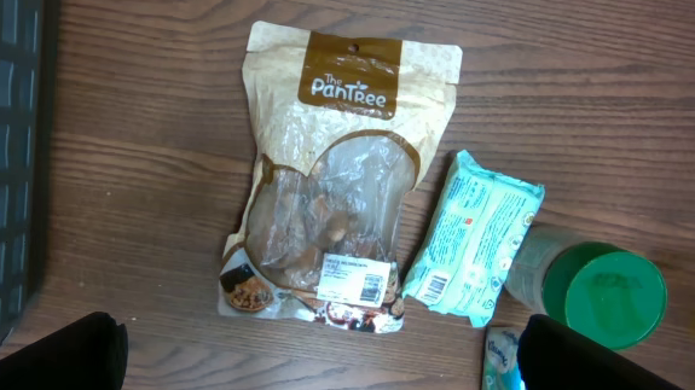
What's the along-axis gap between the gripper tips and the snack pouch at (352, 95)? Use a full sentence.

Depth-wise, along the approach, the snack pouch at (352, 95) lies in front of the fingers by 21.1 centimetres.

how far r the fingers from the jar
Use a full sentence.

The gap between the jaw tips and the jar is about 22.5 centimetres.

Compute the lateral displacement of the snack pouch at (352, 95) from the center of the fingertips. Use a full sentence.

The arm's lateral step to align the jaws with the snack pouch at (352, 95) is 3.0 centimetres right.

Where is the snack pouch at (352, 95) vertically relative to where my hand is pointing, in the wrist camera image? Use a full sentence.

In the gripper frame, the vertical correction needed to align with the snack pouch at (352, 95) is 1.5 centimetres up.

